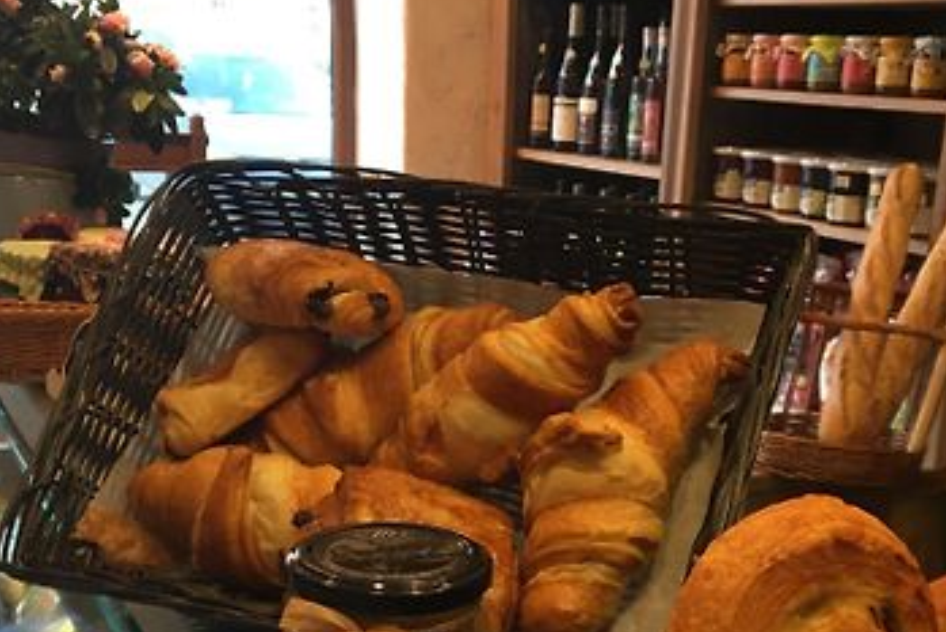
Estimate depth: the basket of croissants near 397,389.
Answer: 38.5 in.
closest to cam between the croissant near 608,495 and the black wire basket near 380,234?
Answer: The croissant.
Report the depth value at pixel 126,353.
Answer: 40.0 in.
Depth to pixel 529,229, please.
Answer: 40.9 in.
